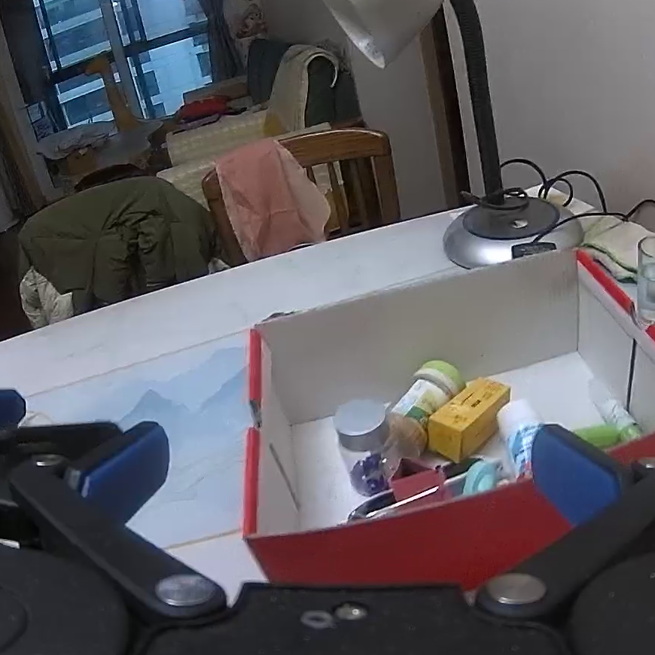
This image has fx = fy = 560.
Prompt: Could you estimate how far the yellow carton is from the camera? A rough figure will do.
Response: 16 inches

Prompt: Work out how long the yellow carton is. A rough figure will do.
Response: 3 inches

